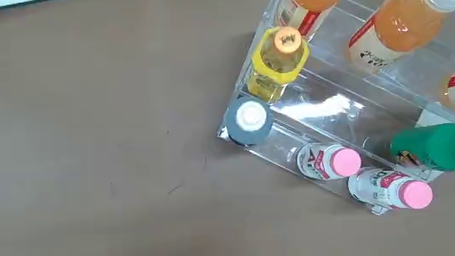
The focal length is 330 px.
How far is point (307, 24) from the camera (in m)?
0.406
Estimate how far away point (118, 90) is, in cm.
66.7
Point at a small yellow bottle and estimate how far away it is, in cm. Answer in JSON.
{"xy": [282, 53], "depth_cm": 35.2}
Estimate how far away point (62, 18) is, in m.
0.667
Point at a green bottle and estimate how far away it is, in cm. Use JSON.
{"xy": [448, 146], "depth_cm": 42.0}
